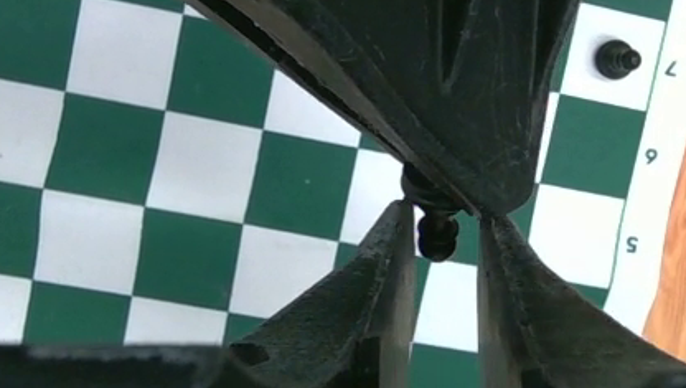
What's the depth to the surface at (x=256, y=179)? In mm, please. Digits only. 285
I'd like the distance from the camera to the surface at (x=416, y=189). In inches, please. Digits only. 5.3
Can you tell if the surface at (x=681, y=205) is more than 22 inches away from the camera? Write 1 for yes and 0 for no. 0
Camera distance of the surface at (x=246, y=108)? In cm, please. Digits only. 28.1
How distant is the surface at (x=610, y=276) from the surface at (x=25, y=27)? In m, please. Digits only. 0.246
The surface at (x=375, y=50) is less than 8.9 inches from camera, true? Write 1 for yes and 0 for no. 1
